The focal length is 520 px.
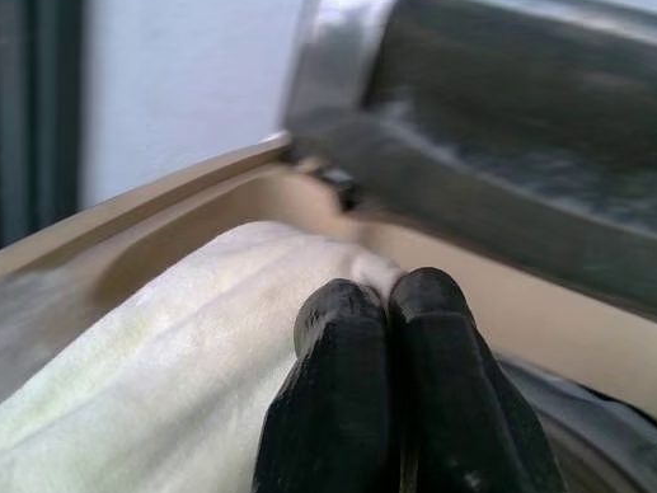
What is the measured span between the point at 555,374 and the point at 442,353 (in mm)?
367

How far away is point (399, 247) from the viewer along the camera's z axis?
379mm

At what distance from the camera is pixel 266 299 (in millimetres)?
107

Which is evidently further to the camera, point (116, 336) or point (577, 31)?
point (577, 31)

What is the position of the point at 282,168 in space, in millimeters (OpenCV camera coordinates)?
(-34, -59, 392)

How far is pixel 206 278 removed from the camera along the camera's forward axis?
4.88 inches

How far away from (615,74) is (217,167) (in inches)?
10.31

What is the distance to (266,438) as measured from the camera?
0.198 ft

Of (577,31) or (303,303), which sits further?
(577,31)

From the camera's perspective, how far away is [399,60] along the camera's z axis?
14.39 inches

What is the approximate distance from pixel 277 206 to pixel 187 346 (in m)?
0.29

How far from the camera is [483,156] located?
1.203ft

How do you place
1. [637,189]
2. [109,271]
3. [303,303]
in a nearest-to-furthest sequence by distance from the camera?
[303,303] → [109,271] → [637,189]

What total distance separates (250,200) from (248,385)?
0.28 meters

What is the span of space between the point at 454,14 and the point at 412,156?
0.10m

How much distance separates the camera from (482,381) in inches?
2.51

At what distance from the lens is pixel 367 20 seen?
360 millimetres

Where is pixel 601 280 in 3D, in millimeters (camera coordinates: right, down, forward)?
(194, 24, 363)

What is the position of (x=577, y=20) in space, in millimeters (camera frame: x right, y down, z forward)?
(155, -140, 324)

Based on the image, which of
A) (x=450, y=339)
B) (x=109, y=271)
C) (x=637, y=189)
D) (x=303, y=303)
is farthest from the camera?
(x=637, y=189)

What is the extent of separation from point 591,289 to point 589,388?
8.1 cm

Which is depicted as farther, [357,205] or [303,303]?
[357,205]

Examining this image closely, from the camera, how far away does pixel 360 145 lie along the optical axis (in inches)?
15.29
